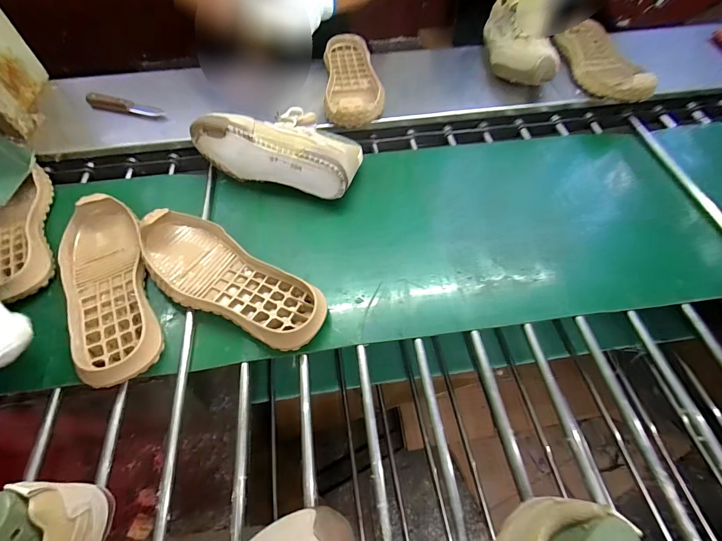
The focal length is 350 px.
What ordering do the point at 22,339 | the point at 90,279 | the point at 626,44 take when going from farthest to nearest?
the point at 626,44 → the point at 90,279 → the point at 22,339

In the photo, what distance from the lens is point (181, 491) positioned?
553 mm

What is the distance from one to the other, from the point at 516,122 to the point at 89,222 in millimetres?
736

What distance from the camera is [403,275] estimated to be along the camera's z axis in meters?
0.489

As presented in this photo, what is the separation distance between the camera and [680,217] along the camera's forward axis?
0.584m

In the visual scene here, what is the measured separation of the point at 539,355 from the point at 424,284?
162mm

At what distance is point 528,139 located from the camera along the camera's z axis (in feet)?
2.138

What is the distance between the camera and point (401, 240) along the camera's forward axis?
1.747 feet

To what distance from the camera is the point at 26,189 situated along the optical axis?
55.1 cm

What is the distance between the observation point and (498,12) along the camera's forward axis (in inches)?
27.65

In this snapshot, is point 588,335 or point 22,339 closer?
point 22,339

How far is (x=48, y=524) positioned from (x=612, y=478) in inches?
42.34

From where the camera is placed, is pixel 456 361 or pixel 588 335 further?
pixel 456 361

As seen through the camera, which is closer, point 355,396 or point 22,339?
point 22,339

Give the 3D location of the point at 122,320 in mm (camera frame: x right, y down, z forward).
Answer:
(-293, 61, 434)

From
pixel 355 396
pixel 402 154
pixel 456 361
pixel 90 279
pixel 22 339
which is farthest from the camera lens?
pixel 355 396

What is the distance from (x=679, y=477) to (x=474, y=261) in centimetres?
56.7

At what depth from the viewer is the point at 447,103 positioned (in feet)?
2.226

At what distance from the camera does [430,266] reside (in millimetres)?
499

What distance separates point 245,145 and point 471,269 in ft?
1.215

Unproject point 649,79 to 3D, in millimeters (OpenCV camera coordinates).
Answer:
(491, -326, 603)

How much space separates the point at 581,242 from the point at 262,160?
0.539 metres

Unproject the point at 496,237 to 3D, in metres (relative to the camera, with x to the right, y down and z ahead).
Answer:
(0.200, -0.049, 0.525)
